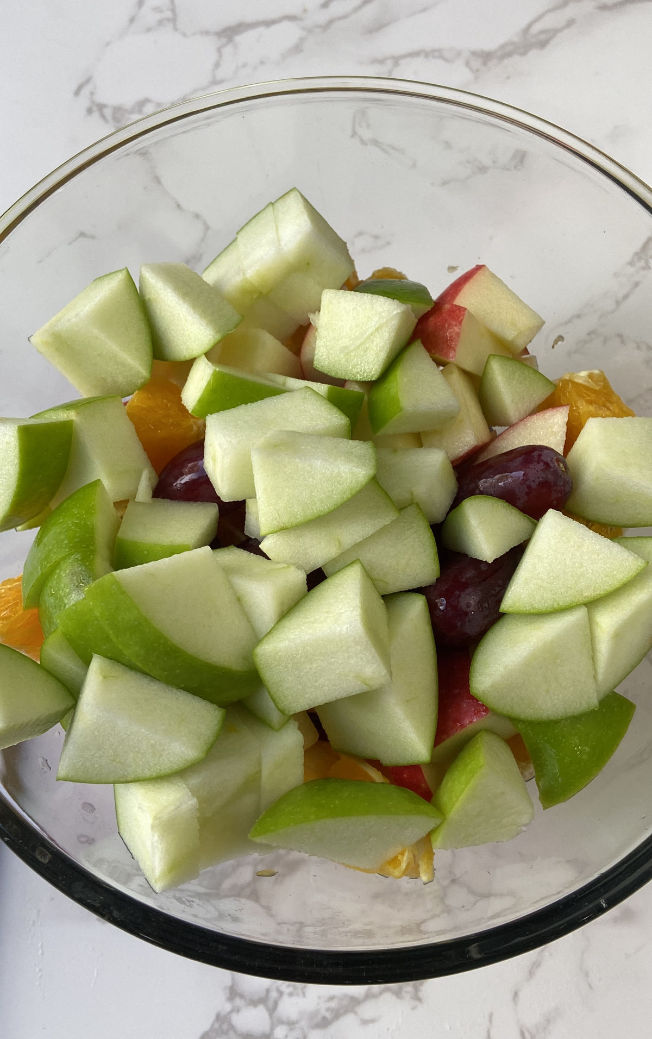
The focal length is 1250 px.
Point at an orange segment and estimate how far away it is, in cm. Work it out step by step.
Pixel: (163, 421)
Edge pixels: (150, 379), (174, 456)
Apparent size = sqrt((174 - 150)^2 + (456 - 379)^2) = 81 px
Physical size ≈ 2.2 cm
Depth = focal length * physical size / apparent size = 1250 * 2.2 / 81 = 34.0 cm
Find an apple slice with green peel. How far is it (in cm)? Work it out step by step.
Pixel: (347, 821)
Edge pixels: (254, 827), (440, 819)
Apparent size = sqrt((440 - 254)^2 + (827 - 819)^2) = 186 px
Physical size ≈ 4.5 cm
Depth = focal length * physical size / apparent size = 1250 * 4.5 / 186 = 30.2 cm
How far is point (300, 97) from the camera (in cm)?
37.9
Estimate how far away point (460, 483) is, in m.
0.330
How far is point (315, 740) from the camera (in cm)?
32.9
